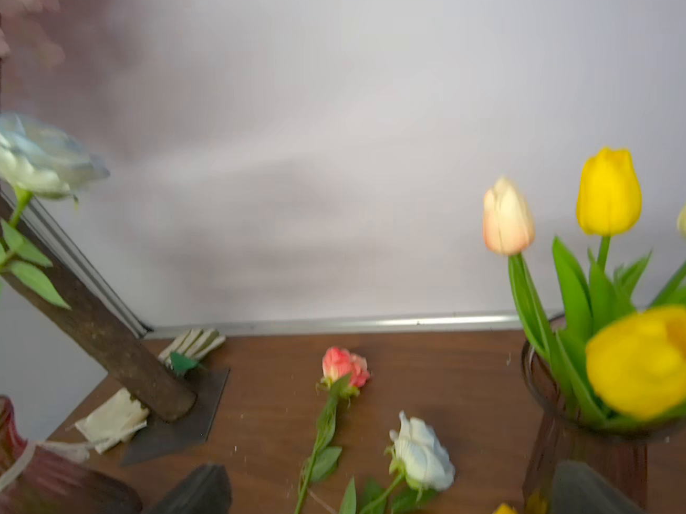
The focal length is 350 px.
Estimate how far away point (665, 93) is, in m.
0.372
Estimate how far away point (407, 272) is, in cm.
57.7
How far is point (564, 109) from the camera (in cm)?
40.2
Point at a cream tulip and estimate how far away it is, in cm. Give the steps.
Position in the image: (508, 221)
Edge pixels: (484, 216), (531, 216)
Span in pixels = 531 − 484 = 47 px
Physical span ≈ 3.0 cm
Distance from the camera = focal length × physical span ÷ span in pixels = 350 × 3.0 ÷ 47 = 22.3 cm
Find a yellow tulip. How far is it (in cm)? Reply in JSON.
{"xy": [651, 357], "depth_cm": 12.4}
